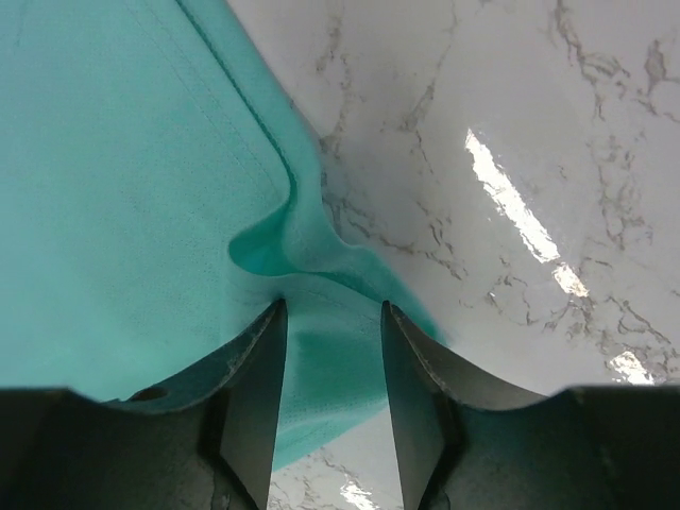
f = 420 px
[request] So how far away from us is the bunched corner cloth at x=320, y=256 in this picture?
[reply] 5.8 inches
[request] Pixel x=278, y=63 is how far from the camera?
[reply] 5.2 inches
[request] Estimate how far from the lens pixel x=638, y=137 is.
[reply] 4.8 inches
[request] Give me the depth of pixel x=242, y=164.
[reply] 5.7 inches
[request] What depth does the camera see pixel x=629, y=258 at?
[reply] 5.3 inches
[request] In terms of distance from the camera, does pixel x=271, y=453 exceed pixel x=256, y=106?
[reply] nope
[request] Could you estimate how far pixel x=145, y=220 is from the camera?
[reply] 6.3 inches
[request] Estimate the distance that separates pixel x=638, y=137 and the bunched corner cloth at x=320, y=256.
[reply] 4.1 inches
